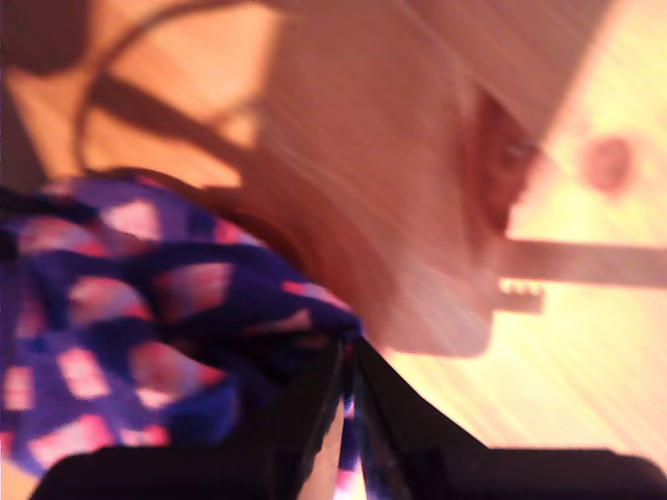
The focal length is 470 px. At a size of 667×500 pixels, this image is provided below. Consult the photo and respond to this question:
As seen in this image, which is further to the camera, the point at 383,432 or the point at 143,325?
the point at 143,325

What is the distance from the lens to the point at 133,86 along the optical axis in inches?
5.51

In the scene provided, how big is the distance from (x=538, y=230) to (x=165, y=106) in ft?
0.38

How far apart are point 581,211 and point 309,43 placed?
90 mm

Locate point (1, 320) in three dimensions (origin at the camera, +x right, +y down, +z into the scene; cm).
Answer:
(-9.3, 2.0, 13.1)

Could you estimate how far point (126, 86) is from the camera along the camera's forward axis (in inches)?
5.52

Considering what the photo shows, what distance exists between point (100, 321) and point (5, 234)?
0.138ft

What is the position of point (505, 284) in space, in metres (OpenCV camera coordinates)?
(0.051, 0.011, 0.147)

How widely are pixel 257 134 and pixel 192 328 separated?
0.195ft

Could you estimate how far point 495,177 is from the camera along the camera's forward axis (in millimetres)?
137

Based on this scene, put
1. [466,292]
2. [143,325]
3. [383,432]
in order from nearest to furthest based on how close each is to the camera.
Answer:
[383,432] < [143,325] < [466,292]

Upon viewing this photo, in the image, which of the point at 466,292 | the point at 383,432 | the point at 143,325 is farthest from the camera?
the point at 466,292

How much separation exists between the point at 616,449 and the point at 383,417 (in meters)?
0.12

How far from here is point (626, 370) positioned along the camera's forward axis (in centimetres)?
14.8

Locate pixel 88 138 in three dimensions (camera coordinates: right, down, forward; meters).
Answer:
(-0.077, -0.034, 0.147)

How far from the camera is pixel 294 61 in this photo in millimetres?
132

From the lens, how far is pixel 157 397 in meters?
0.12

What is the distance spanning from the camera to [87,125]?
145mm

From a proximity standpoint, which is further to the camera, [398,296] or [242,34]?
[398,296]

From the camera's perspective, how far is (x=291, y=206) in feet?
0.48

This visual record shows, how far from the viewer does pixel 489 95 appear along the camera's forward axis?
12.9cm

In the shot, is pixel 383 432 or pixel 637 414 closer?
pixel 383 432
